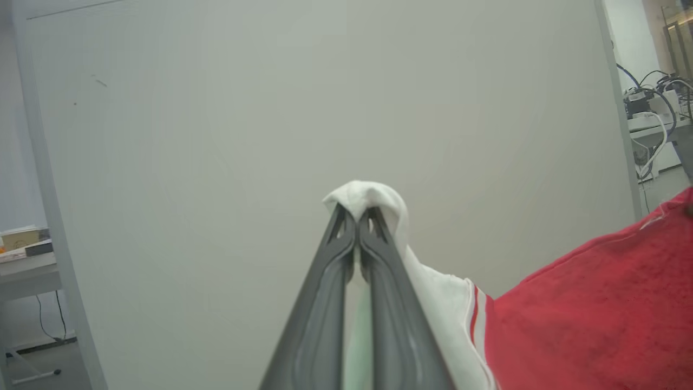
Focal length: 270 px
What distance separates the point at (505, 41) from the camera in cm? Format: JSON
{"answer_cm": 53}
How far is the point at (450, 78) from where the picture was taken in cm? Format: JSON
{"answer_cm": 52}
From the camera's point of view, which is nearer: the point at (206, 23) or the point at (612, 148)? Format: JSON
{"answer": "point at (206, 23)"}
